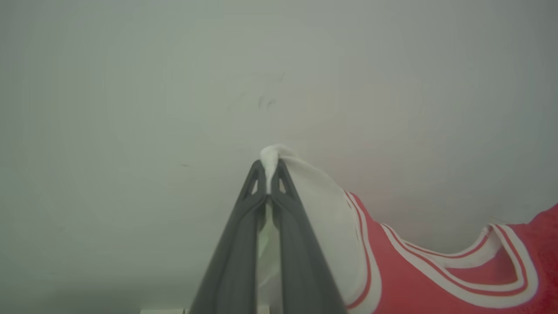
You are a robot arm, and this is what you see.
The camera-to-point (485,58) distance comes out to 28 centimetres.
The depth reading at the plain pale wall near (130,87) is 27 centimetres.
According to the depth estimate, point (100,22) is 24 centimetres from the camera.
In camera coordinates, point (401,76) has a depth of 27 centimetres.
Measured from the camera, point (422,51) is 26 centimetres away.
